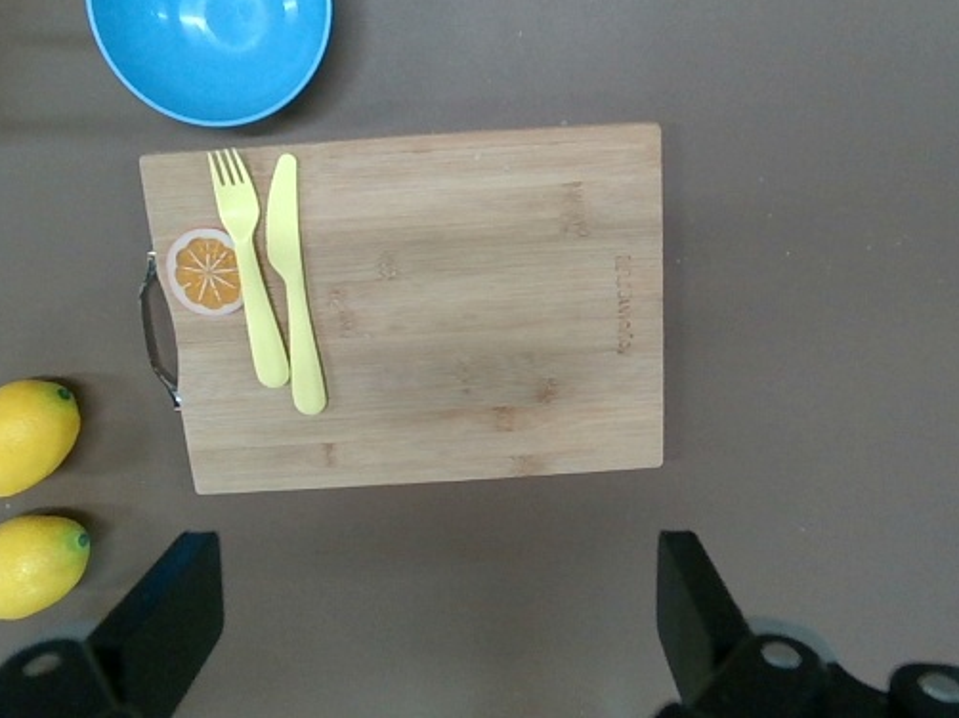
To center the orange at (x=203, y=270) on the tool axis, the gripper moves 17 cm left and 3 cm up.
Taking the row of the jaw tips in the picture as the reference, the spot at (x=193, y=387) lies above it.
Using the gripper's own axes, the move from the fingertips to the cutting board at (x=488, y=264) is 1 cm right, 4 cm up and 32 cm forward.
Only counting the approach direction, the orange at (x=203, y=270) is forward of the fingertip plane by 31 cm.
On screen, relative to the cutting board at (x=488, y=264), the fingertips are lower.
